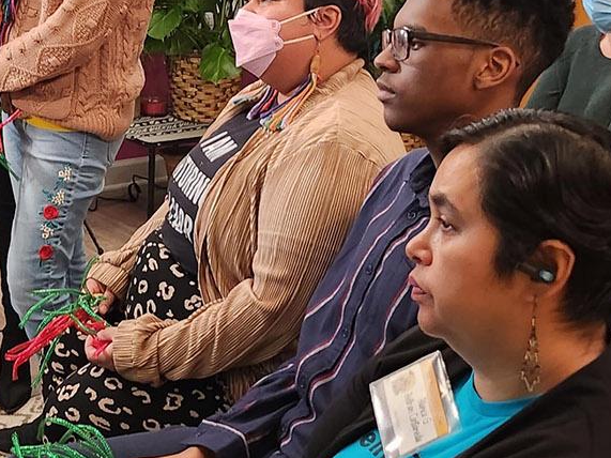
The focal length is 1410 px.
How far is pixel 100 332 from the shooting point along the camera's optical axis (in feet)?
7.47

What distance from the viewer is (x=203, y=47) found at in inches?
200

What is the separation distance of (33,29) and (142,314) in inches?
35.6

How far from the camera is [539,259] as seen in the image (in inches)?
52.1

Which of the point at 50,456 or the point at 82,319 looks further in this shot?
the point at 82,319

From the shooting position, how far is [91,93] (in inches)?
119

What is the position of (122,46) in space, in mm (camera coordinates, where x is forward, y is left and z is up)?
(3074, 397, 399)

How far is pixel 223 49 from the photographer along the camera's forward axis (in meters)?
4.94

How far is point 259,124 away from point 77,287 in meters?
0.98

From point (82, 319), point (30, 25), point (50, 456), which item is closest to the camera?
point (50, 456)

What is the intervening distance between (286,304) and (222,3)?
3.17 metres

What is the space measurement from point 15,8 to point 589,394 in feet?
6.90

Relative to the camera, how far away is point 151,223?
255 centimetres

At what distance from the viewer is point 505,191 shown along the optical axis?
4.38 ft

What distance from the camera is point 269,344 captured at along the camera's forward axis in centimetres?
215

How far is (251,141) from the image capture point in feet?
7.21

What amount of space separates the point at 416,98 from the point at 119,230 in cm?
325

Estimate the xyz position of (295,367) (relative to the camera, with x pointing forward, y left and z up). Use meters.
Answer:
(1.92, 0.02, -0.18)

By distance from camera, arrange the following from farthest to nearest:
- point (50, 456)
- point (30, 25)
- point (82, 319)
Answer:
point (30, 25) > point (82, 319) > point (50, 456)

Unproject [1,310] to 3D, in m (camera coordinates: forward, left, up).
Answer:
(4.19, 0.91, -0.25)

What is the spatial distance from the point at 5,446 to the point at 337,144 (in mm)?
1513

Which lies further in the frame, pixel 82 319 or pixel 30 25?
pixel 30 25
